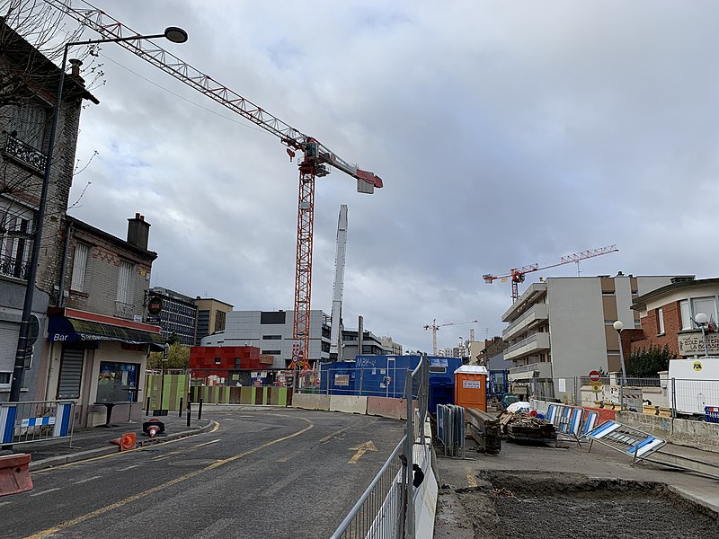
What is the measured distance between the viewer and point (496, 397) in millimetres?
50031

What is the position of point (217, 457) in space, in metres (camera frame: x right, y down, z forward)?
(-3.25, 4.30, 12.72)

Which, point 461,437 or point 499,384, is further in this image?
point 499,384

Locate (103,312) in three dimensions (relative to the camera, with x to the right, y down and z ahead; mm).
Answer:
(-8944, 1493, 19500)

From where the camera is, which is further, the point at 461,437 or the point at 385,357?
the point at 385,357

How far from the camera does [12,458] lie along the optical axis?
9.38m

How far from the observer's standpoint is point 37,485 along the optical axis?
980 cm

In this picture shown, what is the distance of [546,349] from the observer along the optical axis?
5925 cm

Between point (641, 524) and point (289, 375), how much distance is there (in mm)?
41484

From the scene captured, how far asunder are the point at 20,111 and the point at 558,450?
19.4 m

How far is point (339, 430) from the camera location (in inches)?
768

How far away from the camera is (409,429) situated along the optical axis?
193 inches

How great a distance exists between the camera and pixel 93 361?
1889cm

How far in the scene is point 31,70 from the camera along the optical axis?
464 inches

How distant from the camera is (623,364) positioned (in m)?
26.4

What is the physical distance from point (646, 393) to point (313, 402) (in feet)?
61.9

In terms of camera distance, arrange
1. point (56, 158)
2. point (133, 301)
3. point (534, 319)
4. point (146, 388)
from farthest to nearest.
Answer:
point (534, 319) → point (146, 388) → point (133, 301) → point (56, 158)

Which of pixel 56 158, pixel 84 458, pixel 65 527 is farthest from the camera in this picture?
pixel 56 158

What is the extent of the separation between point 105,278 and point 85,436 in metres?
5.76

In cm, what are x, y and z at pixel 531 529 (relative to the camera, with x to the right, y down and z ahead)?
(265, 401, 859)

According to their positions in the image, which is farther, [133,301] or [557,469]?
[133,301]

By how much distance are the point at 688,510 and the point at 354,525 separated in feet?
30.1

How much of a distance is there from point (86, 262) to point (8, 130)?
4.78m
